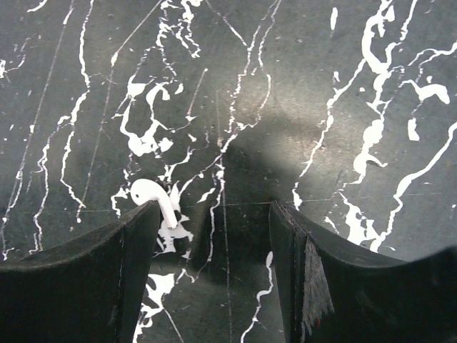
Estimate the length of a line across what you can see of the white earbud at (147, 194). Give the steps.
Real span ≈ 2.9 cm
Edge pixels: (133, 184), (174, 214)
Span in the image = √((174 - 133)² + (214 - 184)²) = 51 px
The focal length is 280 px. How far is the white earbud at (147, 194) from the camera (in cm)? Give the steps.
Depth = focal length × real span / span in the image = 280 × 2.9 / 51 = 15.9 cm
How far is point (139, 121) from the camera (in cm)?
15.4
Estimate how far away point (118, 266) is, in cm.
8.9
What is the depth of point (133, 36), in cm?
14.8
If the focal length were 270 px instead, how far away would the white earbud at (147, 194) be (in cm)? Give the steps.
Depth = focal length × real span / span in the image = 270 × 2.9 / 51 = 15.4 cm
